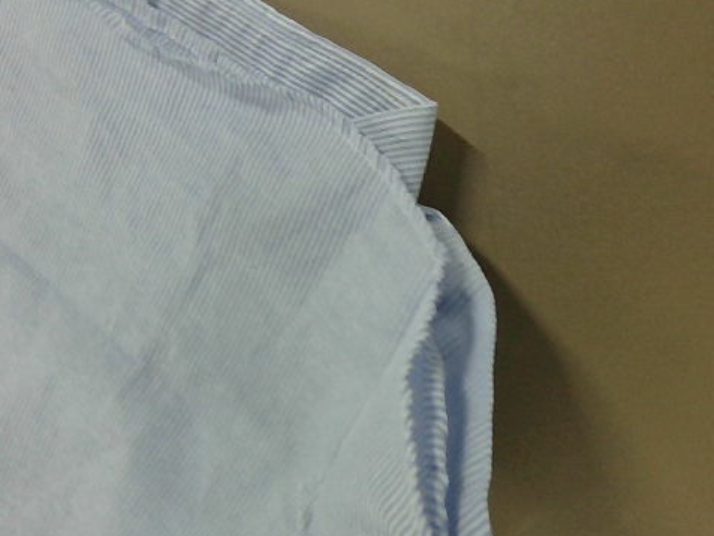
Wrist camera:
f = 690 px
The camera is separated from the surface at [708, 418] by 23 cm.
The distance between the lens and the surface at [389, 446] is 19 cm.
In camera coordinates, the surface at [586, 66] has a depth of 23 cm.
The segment joining the surface at [708, 418] and the surface at [389, 446] has a length of 12 cm.
The vector from the surface at [626, 532] to the surface at [503, 30] has a length of 18 cm.
In the real scene, the surface at [533, 148] and the surface at [586, 66] are separated by 3 cm, point to point.
